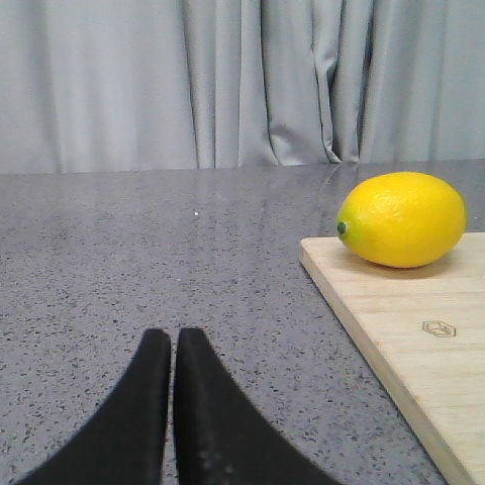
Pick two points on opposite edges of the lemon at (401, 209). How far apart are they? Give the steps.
Physical size ~ 6.3 cm
Opposite edges: (401, 172), (401, 267)
Size in the image = 267 - 172 = 95 px
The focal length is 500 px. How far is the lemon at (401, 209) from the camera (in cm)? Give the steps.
Distance = focal length * physical size / size in the image = 500 * 6.3 / 95 = 33.2 cm
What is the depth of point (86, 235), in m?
0.471
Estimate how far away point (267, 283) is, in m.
0.367
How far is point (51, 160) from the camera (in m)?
0.704
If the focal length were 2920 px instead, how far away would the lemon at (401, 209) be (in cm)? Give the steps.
Distance = focal length * physical size / size in the image = 2920 * 6.3 / 95 = 193.6 cm
